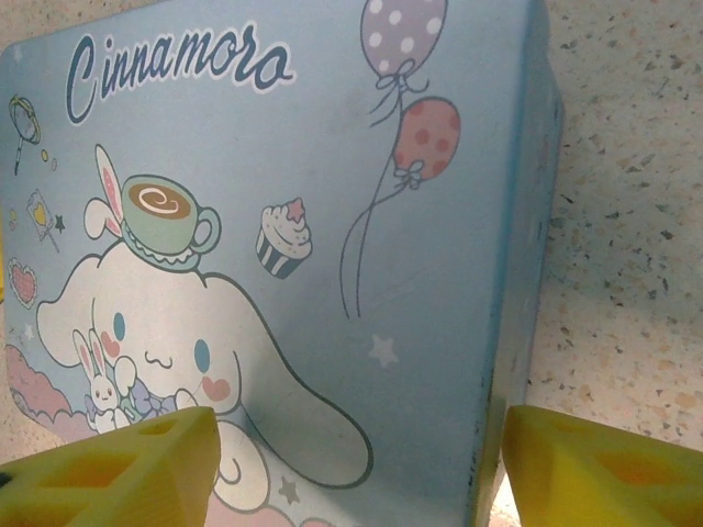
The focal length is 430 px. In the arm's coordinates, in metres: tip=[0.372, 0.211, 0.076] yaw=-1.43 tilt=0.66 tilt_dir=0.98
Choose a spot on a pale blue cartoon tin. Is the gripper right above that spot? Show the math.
Pale blue cartoon tin: at (277, 205)
Where the gripper would land: (359, 427)
Offset right in the image ≈ -0.012 m
Offset up in the image ≈ 0.047 m
Image right, in the arm's axes = (cos(yaw), sin(yaw)) = (cos(-1.43), sin(-1.43)) = (0.140, -0.990)
Image up, in the arm's axes = (-sin(yaw), cos(yaw)) = (0.990, 0.140)
Move = offset right × image right + offset up × image up = -0.012 × (0.140, -0.990) + 0.047 × (0.990, 0.140) = (0.045, 0.018) m
Goal = tip + move = (0.372, 0.211) + (0.045, 0.018) = (0.417, 0.229) m
Distance to move = √(0.045² + 0.018²) = 0.048 m
Lined up (within 0.02 m)? 0.048 ≥ 0.02, so no
